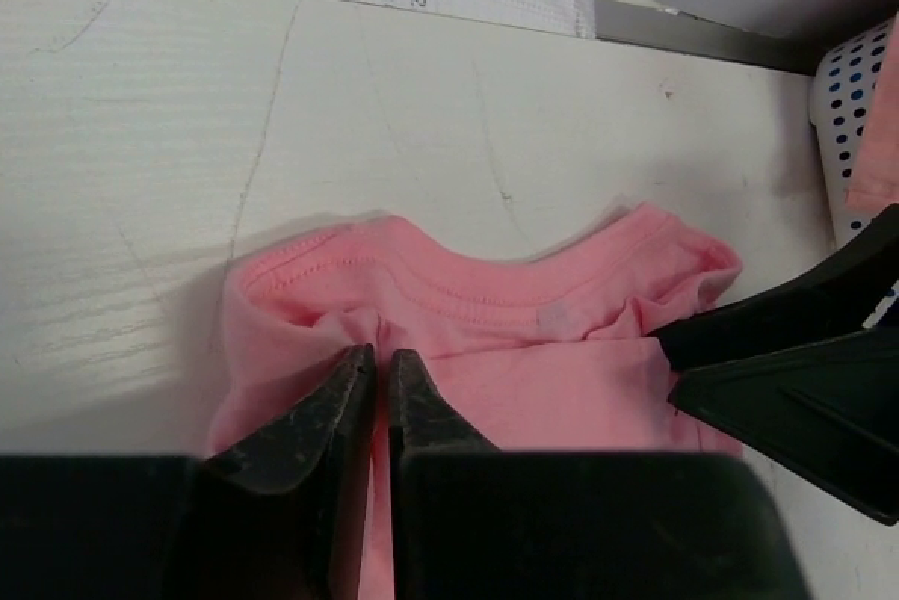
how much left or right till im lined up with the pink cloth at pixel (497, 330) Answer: Relative to the jaws, the side-to-side position of the pink cloth at pixel (497, 330) is 3.7 cm to the right.
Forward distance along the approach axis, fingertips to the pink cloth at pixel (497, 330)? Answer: For the fingertips to be even with the pink cloth at pixel (497, 330), the arm must advance 3.9 cm.
